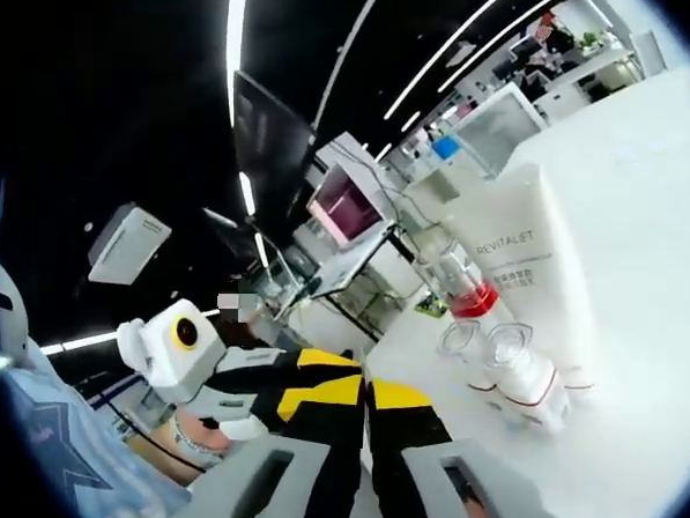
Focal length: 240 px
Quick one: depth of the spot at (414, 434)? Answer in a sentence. In camera coordinates, the spot at (414, 434) has a depth of 0.057 metres.
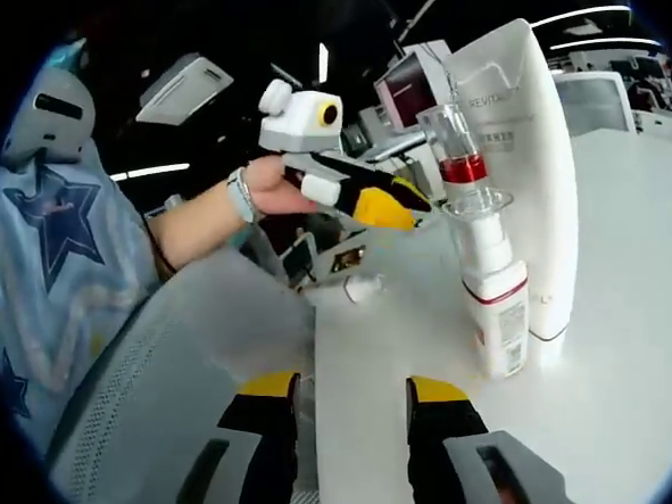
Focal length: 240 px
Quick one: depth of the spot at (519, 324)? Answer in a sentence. In camera coordinates, the spot at (519, 324) has a depth of 0.093 metres.
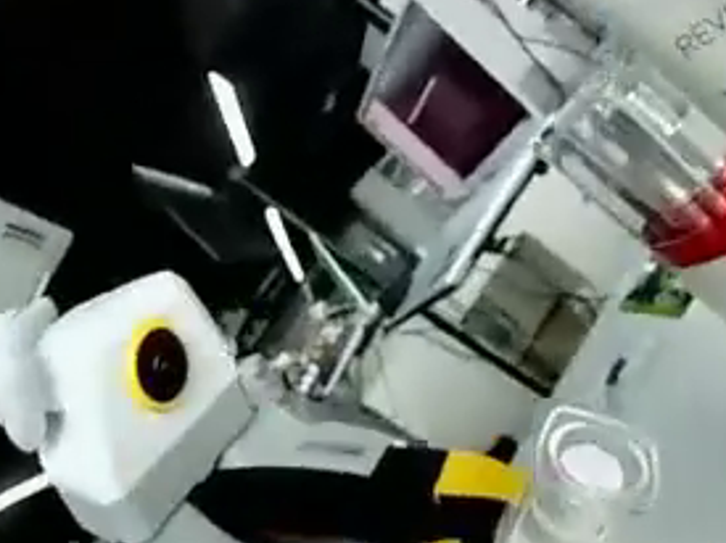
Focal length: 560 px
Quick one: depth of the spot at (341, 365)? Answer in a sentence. In camera coordinates, the spot at (341, 365) has a depth of 1.443 metres.
